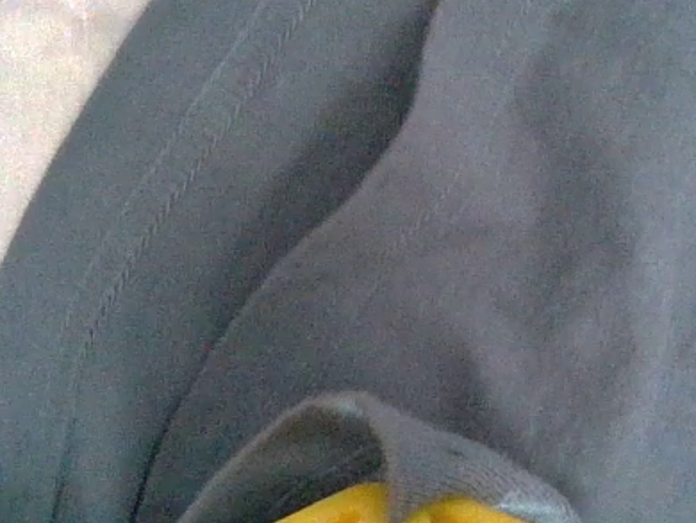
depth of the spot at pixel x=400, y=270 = 5 in
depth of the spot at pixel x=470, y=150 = 5 in
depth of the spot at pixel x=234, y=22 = 5 in
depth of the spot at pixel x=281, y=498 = 4 in
